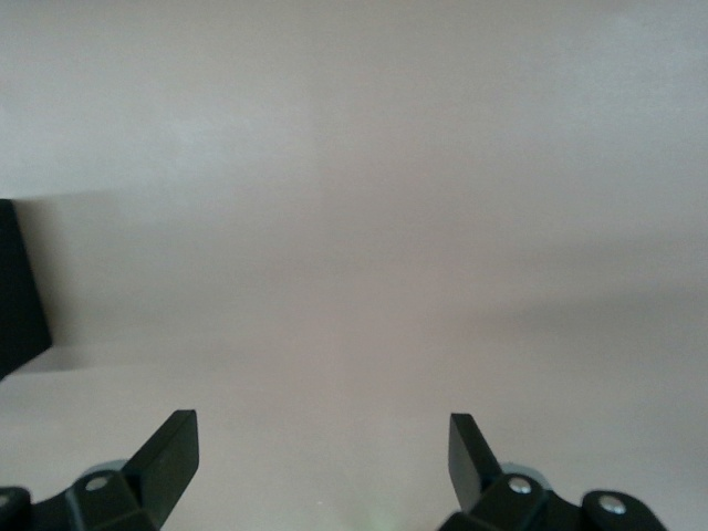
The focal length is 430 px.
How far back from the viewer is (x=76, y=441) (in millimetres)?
631

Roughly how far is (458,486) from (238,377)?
19.83 inches

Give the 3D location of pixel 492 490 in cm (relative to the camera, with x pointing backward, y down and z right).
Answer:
(-10.2, 5.4, 3.3)

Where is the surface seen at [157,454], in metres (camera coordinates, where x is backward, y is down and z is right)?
(-0.122, 0.054, -0.057)

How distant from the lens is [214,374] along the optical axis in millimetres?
593

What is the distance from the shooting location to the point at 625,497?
98 mm

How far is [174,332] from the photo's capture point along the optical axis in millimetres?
583

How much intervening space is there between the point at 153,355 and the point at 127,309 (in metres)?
0.07

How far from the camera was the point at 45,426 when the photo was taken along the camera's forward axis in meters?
0.63

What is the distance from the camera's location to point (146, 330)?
0.58 meters

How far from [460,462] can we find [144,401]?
60.0 cm

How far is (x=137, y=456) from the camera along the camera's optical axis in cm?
12.0

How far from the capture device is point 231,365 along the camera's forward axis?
1.928 feet

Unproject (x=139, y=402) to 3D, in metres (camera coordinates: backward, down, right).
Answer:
(-0.610, 0.194, -0.312)

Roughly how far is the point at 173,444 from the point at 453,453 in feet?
0.29

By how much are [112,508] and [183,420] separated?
4.9cm

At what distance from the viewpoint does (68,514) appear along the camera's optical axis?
9.3cm
